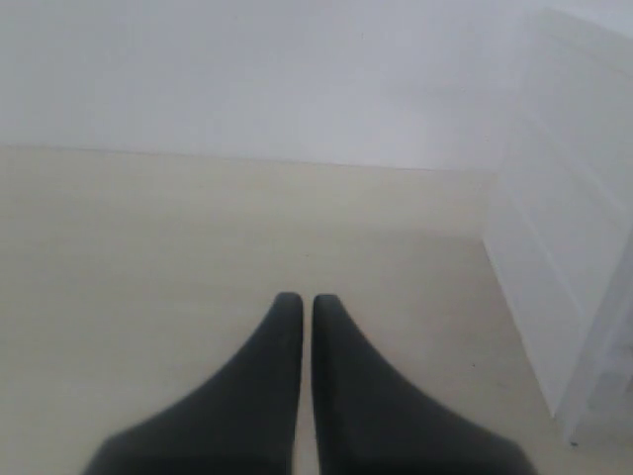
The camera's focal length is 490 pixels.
the spot at <478, 44> depth (from camera) (cm)	50.4
depth gap the spot at <54, 157> vs the spot at <89, 401> (cm)	28.2
farthest of the spot at <236, 47> and the spot at <502, 393>	spot at <236, 47>
point-to-point distance the spot at <72, 63>–the spot at <54, 157> (cm)	11.1
